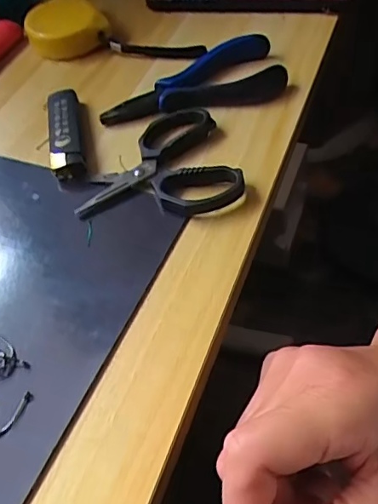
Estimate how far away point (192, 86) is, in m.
0.33
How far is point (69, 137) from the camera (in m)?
0.31
